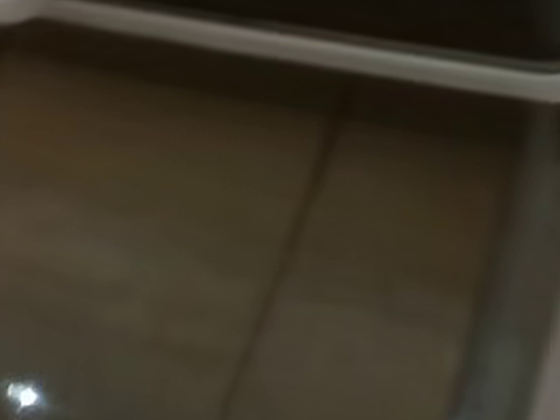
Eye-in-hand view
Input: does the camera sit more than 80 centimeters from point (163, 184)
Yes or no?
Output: no
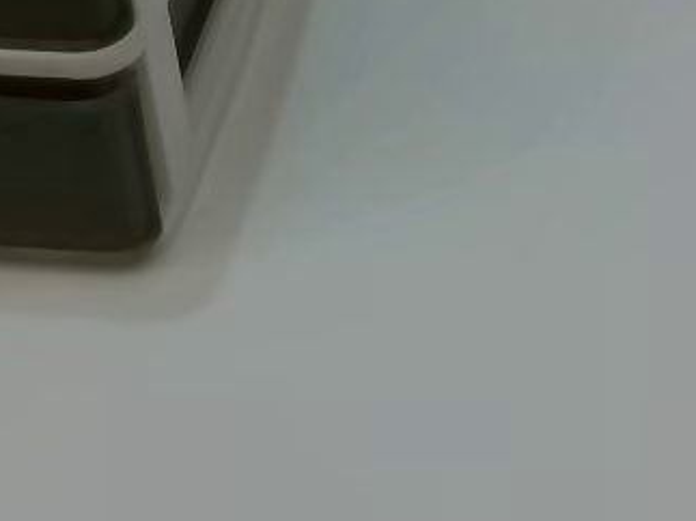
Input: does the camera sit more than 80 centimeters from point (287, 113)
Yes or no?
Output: no
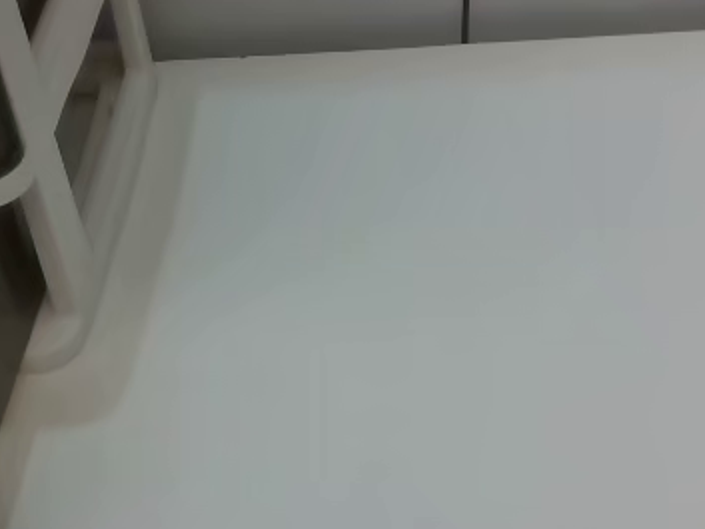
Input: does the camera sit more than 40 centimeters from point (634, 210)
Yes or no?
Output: yes
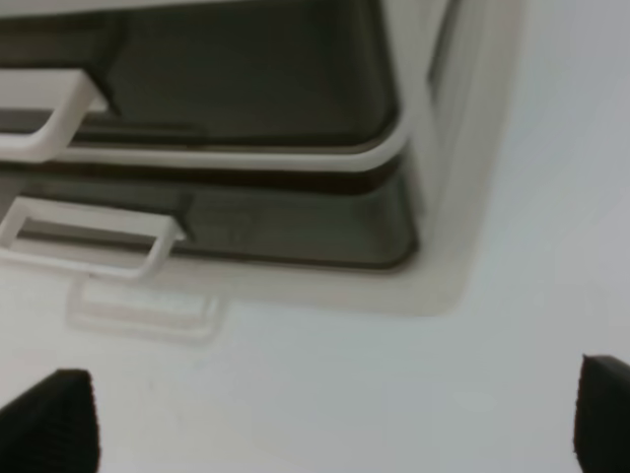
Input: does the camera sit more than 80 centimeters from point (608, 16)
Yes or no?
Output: no
